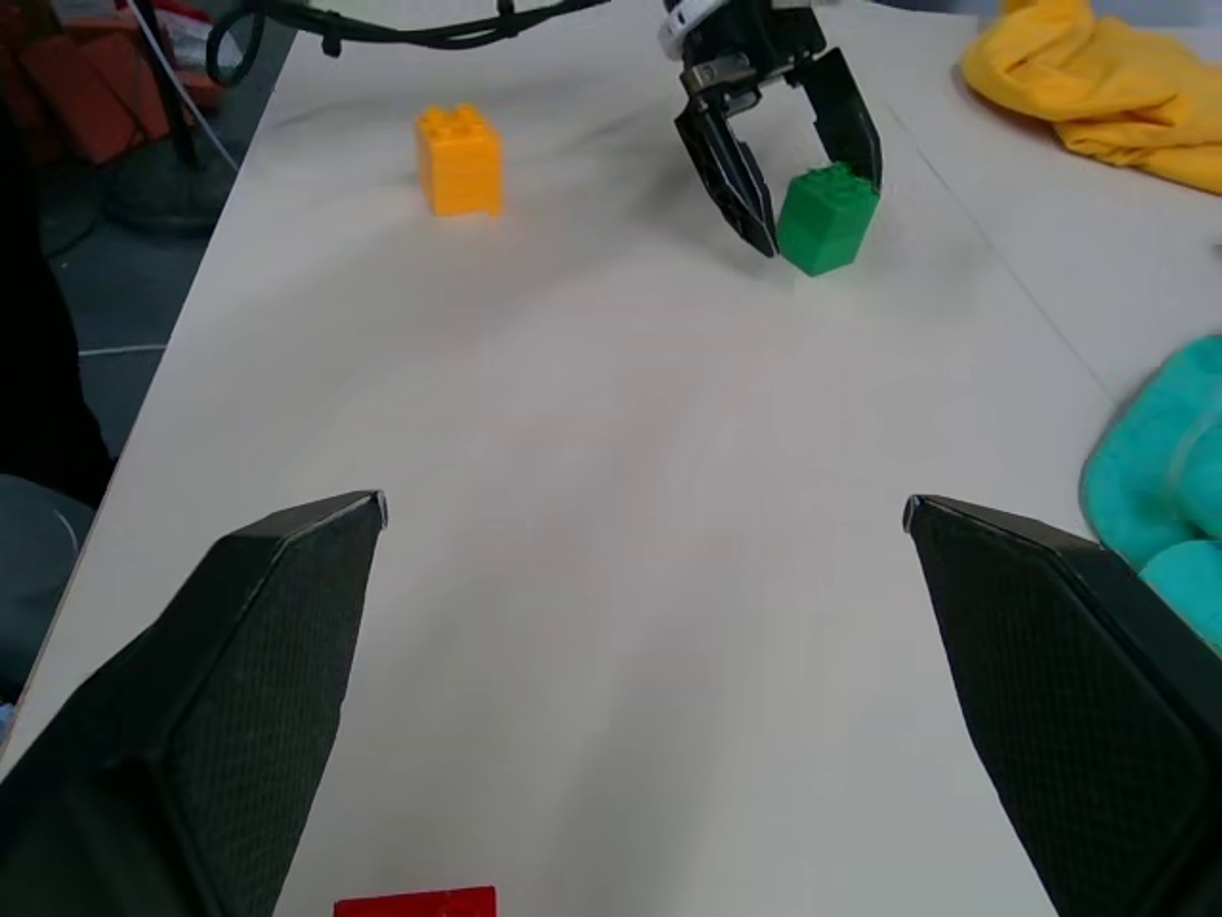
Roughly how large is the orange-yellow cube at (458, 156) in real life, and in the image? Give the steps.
Real size ≈ 4.7 cm
Edges: (457, 108), (461, 213)
Size in the image = sqrt((461 - 457)^2 + (213 - 108)^2) = 105 px
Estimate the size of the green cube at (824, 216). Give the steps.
Real size ≈ 5.0 cm
Edges: (801, 269), (846, 167)
Size in the image = sqrt((846 - 801)^2 + (269 - 167)^2) = 111 px
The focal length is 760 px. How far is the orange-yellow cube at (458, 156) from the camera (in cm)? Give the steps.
Depth = focal length * real size / size in the image = 760 * 4.7 / 105 = 34.0 cm
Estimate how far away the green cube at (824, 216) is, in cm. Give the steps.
Depth = focal length * real size / size in the image = 760 * 5.0 / 111 = 34.2 cm
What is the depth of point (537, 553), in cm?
23.6
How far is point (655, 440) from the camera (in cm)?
27.6
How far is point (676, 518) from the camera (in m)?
0.251
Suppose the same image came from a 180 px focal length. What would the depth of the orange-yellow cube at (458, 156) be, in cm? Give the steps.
Depth = focal length * real size / size in the image = 180 * 4.7 / 105 = 8.1 cm
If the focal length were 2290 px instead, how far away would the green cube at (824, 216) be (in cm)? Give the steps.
Depth = focal length * real size / size in the image = 2290 * 5.0 / 111 = 103.2 cm
